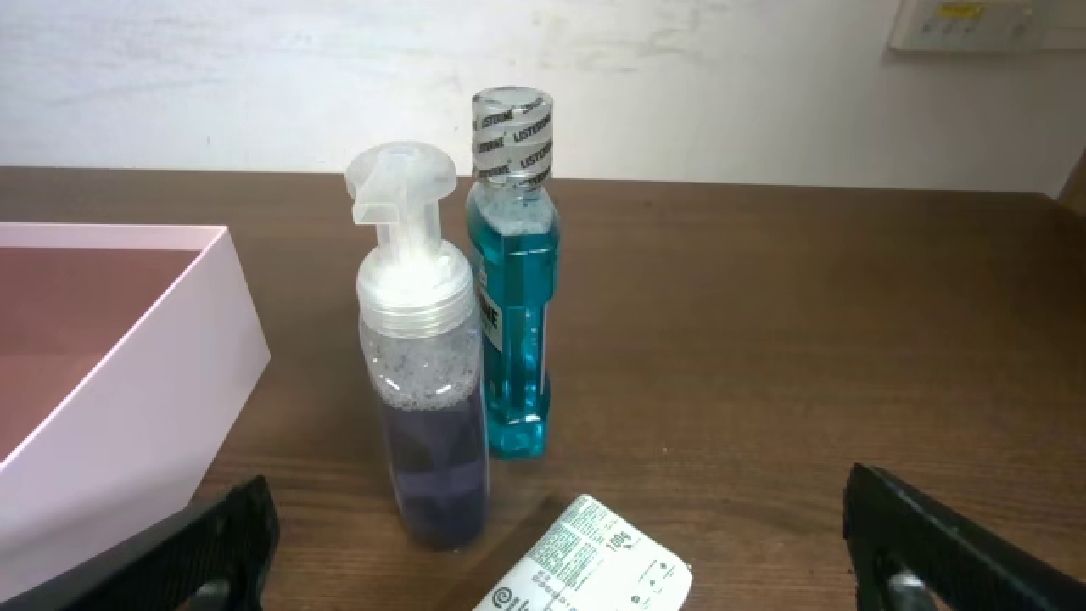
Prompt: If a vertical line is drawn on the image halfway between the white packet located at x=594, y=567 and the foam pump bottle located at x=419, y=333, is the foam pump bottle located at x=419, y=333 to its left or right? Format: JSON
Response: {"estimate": "left"}

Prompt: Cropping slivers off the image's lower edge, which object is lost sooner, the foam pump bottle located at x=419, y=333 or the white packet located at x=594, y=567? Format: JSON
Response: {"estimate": "the white packet"}

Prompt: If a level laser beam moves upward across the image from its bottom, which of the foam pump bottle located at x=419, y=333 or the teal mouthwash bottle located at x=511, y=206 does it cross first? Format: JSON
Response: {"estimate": "the foam pump bottle"}

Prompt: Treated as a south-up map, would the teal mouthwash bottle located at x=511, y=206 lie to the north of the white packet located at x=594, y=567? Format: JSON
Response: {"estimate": "no"}

